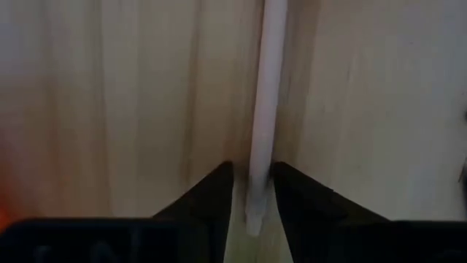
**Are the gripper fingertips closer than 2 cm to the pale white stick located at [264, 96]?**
No

